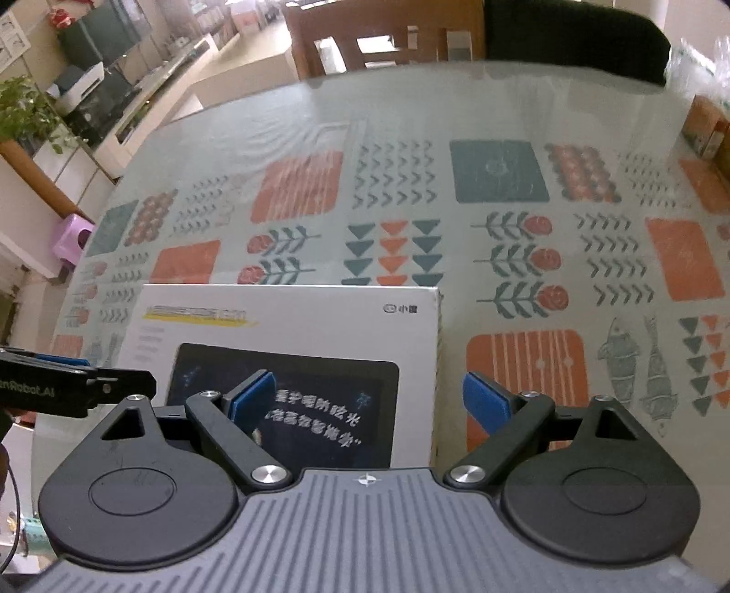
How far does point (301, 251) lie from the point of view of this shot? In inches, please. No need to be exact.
Maybe 13 inches.

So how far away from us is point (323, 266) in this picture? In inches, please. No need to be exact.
The camera is 13 inches from point (323, 266).

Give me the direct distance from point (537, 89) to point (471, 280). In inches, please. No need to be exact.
I'd say 15 inches.

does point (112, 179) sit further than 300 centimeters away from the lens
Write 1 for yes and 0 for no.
0

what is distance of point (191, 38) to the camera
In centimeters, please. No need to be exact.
It's 254 centimeters away.

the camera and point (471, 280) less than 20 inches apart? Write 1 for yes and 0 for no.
1

